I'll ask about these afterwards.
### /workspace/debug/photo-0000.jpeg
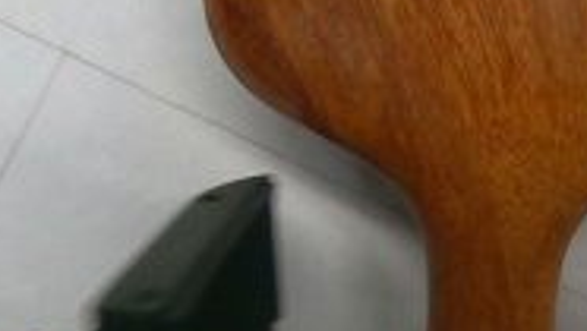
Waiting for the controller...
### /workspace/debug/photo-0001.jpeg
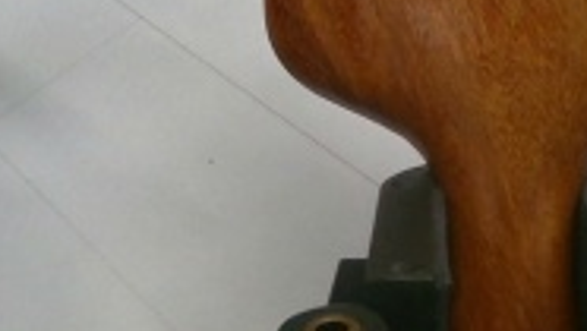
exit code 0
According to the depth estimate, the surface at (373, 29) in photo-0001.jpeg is 81 mm from the camera.
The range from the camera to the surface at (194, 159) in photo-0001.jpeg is 310 mm.
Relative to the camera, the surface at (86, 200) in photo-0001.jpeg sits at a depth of 311 mm.
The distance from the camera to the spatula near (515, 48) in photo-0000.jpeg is 69 mm.
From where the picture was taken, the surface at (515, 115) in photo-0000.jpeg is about 79 mm away.
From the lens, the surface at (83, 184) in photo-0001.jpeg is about 317 mm away.
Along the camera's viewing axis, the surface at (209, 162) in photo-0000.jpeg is 127 mm out.
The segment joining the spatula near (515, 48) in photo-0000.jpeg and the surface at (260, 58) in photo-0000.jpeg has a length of 34 mm.
